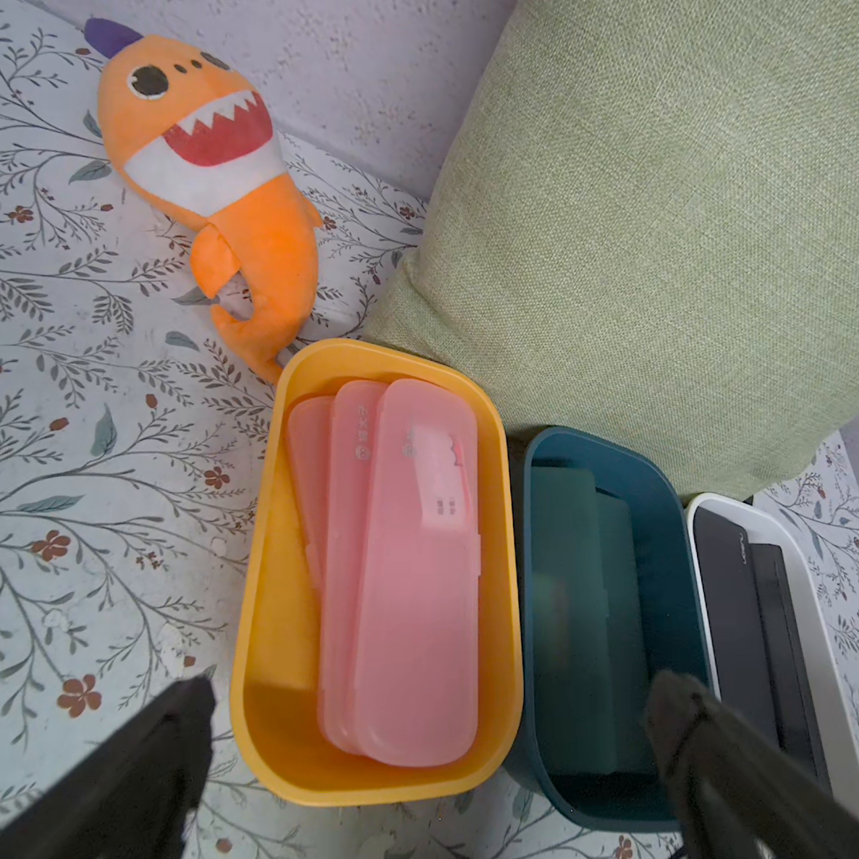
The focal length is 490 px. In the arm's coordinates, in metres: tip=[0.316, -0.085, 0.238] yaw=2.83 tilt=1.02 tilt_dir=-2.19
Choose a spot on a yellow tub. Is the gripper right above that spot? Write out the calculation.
Yellow tub: at (299, 764)
Going straight down, the gripper lands at: (268, 702)
Error right in the picture ≈ 0.014 m
Error up in the picture ≈ -0.026 m
Picture right, in the arm's axes = (cos(yaw), sin(yaw)) = (cos(2.83), sin(2.83)) = (-0.952, 0.307)
Picture up, in the arm's axes = (-sin(yaw), cos(yaw)) = (-0.307, -0.952)
Move = error right × picture right + error up × picture up = 0.014 × (-0.952, 0.307) + (-0.026) × (-0.307, -0.952) = (-0.005, 0.029) m
Target = tip + move = (0.316, -0.085) + (-0.005, 0.029) = (0.311, -0.056) m
Length of the move = √((-0.005)² + 0.029²) = 0.029 m
Lined up (within 0.02 m)? 0.029 ≥ 0.02, so no
